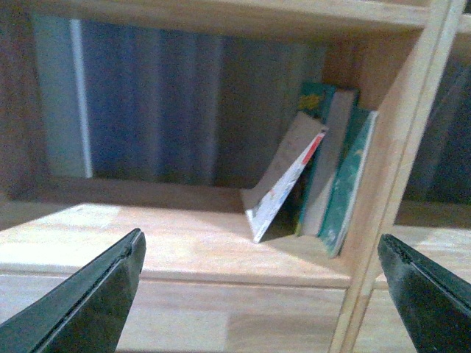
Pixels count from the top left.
How wide is the white book at (x=326, y=162), for grasping purposes in cm? Leave out the unit.
Answer: 3.6
What's the biggest dimension of the white book at (x=326, y=162) in cm? Leave out the unit.
Answer: 24.1
